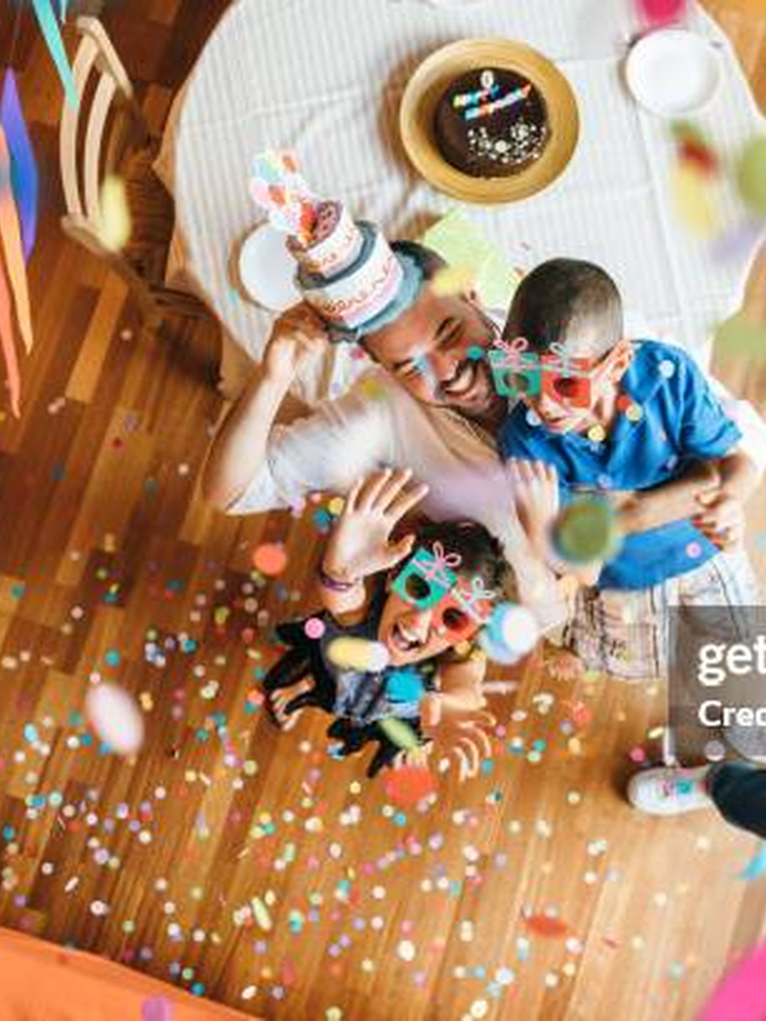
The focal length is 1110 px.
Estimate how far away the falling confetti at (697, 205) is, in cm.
202.0
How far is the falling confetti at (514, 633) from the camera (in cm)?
215.0
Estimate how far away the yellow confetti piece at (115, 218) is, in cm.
218.0
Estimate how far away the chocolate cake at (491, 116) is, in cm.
197.9
